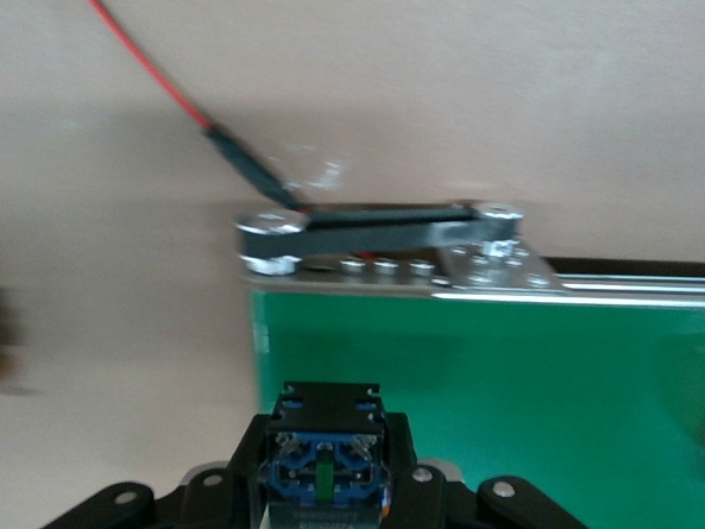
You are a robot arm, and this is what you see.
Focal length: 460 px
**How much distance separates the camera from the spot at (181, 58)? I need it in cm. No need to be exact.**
22 cm

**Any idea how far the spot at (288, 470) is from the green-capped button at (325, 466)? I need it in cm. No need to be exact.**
1 cm

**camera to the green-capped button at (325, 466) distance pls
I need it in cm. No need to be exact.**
13 cm

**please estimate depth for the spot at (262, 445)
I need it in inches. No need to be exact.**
6 in

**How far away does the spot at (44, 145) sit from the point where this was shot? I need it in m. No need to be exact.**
0.24 m

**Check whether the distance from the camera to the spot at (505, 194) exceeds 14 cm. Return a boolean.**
true

